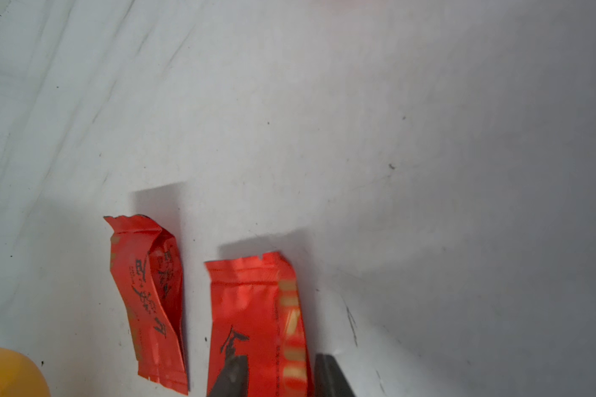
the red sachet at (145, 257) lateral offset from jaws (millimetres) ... left: 78
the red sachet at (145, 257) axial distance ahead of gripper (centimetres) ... 6.8
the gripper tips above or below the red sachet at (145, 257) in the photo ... below
